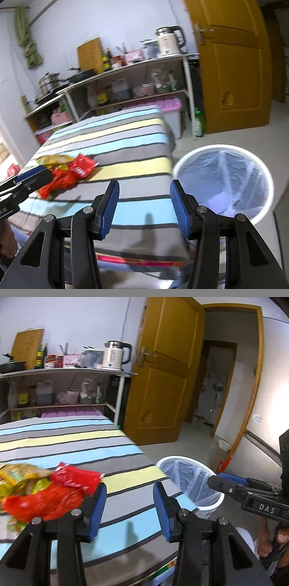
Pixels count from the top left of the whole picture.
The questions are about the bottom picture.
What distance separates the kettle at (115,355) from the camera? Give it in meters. About 0.825 meters from the camera.
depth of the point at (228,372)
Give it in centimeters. It's roughly 249.7 centimeters from the lens.
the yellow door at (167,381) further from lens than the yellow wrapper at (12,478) Yes
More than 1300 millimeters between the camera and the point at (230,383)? Yes
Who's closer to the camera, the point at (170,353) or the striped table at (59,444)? The striped table at (59,444) is closer.
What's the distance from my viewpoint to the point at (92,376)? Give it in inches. The point at (92,376) sits about 40.2 inches away.
